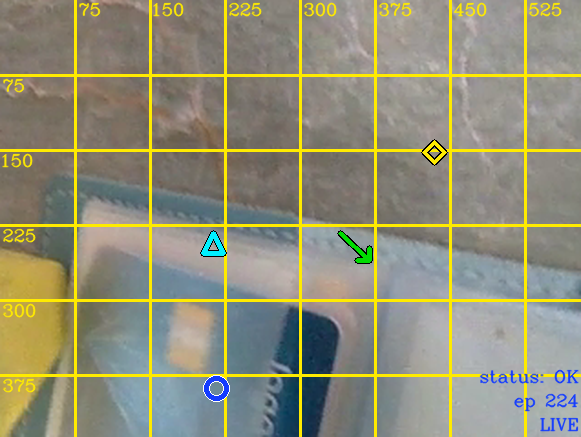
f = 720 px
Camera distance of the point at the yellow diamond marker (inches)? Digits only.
4.3

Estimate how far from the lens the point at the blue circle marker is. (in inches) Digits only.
4.9

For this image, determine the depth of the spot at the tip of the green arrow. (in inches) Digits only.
4.5

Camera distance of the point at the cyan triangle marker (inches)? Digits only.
5.0

